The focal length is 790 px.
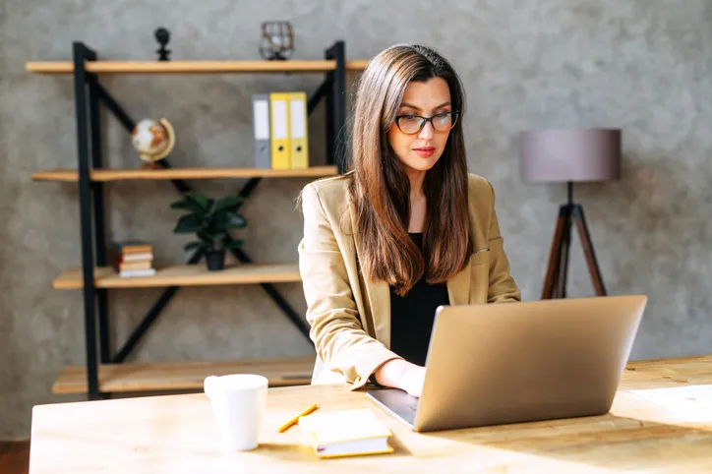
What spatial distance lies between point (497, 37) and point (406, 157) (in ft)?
7.13

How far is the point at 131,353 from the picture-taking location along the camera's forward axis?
3.63 m

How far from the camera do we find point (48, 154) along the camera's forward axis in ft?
11.4

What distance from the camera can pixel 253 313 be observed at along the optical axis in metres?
3.67

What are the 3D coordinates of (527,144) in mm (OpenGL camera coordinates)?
(752, 407, -3461)

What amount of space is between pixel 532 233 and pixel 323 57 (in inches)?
51.2

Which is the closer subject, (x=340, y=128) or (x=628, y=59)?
(x=340, y=128)

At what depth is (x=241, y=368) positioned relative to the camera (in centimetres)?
337

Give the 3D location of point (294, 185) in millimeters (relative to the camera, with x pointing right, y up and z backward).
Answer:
(-284, 238, -3646)

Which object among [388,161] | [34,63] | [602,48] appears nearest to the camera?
[388,161]

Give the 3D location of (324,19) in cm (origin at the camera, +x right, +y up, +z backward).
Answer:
(-14, 99, -358)

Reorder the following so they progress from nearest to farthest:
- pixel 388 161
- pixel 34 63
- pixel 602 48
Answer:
pixel 388 161 < pixel 34 63 < pixel 602 48

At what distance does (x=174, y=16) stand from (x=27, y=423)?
1.94 meters

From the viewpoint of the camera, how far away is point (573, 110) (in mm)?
3787

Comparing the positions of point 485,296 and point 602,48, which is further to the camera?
point 602,48

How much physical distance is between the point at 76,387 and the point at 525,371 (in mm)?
2472

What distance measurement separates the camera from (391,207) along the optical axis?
5.85 ft

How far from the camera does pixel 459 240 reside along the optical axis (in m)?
1.82

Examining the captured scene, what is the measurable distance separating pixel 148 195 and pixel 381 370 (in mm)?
2344

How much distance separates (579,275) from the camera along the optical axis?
3846mm

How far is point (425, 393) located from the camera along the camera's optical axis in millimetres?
1168

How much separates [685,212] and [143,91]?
2.67 metres

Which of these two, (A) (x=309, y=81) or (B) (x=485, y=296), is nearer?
(B) (x=485, y=296)
